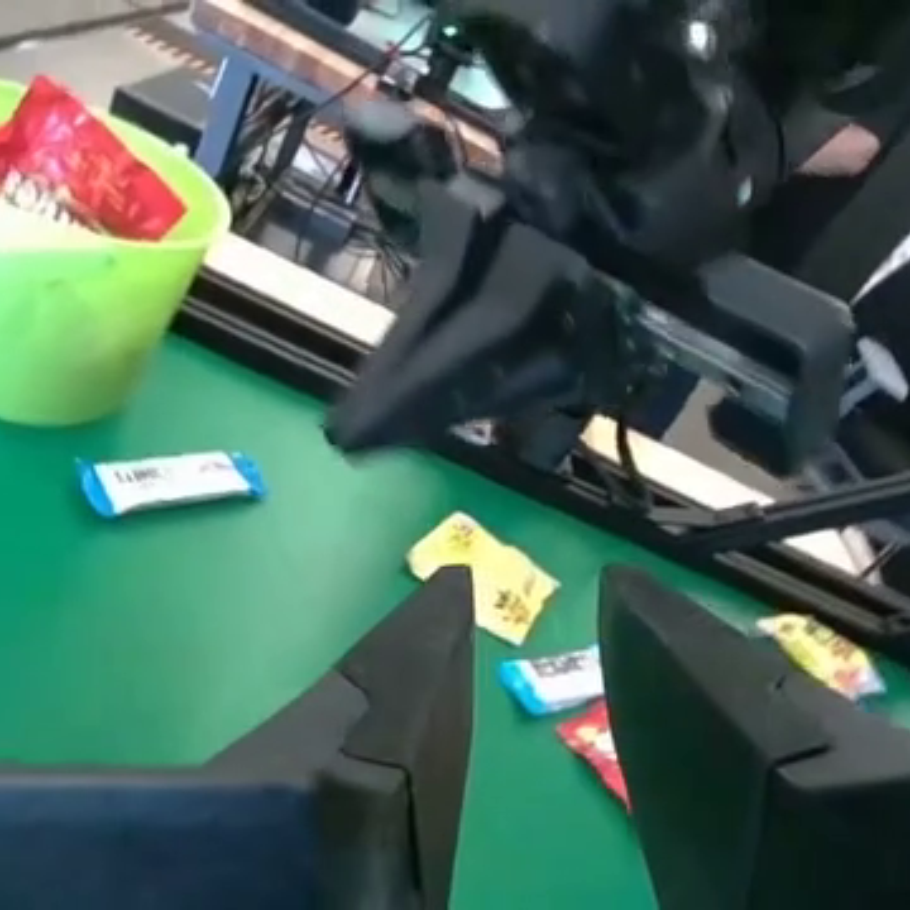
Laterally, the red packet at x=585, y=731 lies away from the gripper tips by 47 mm right.
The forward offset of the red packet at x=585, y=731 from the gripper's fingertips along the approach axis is 244 mm.
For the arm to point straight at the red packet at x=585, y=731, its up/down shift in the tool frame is 213 mm down.
